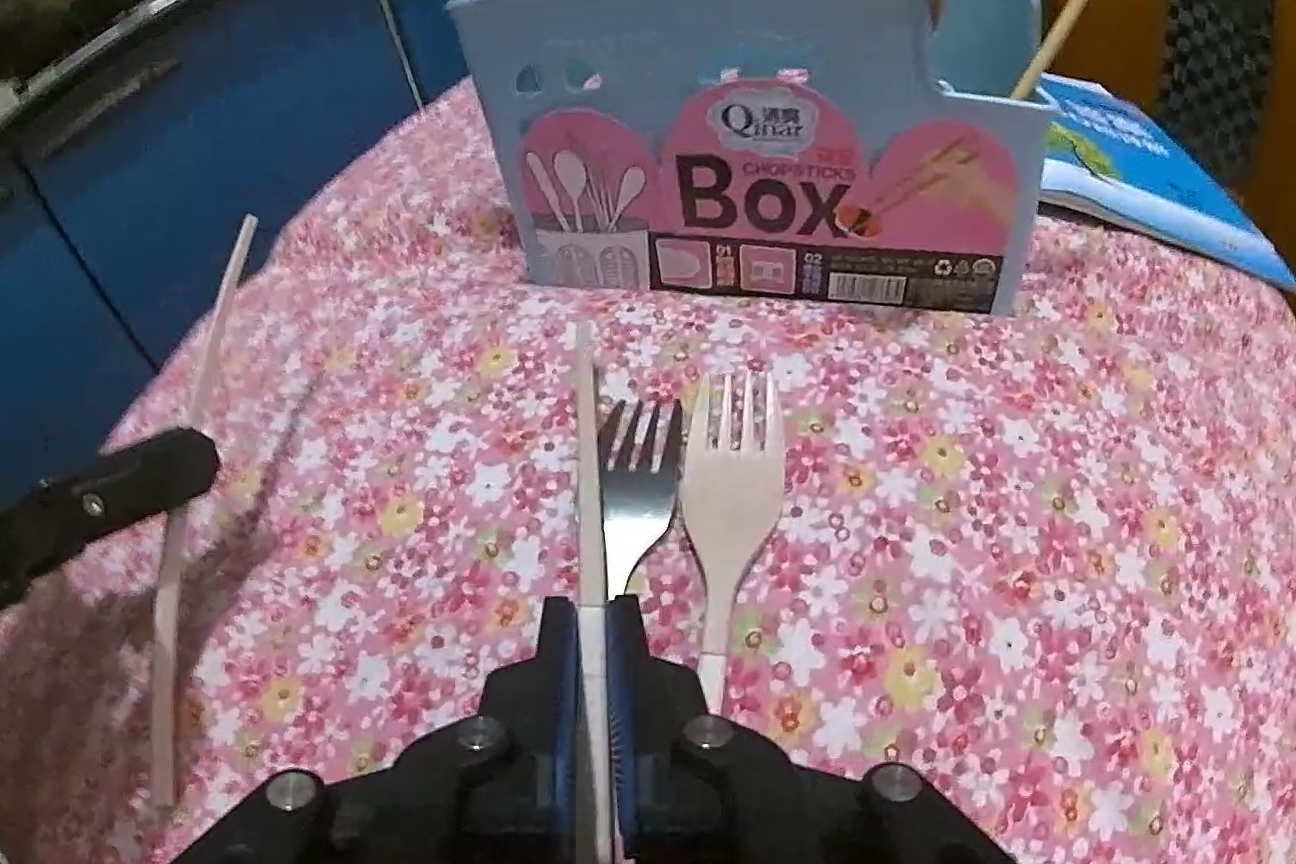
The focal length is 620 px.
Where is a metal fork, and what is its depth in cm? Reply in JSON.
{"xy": [635, 488], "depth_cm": 15.3}
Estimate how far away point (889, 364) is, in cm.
16.4
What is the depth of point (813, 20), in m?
0.12
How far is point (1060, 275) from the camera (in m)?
0.19
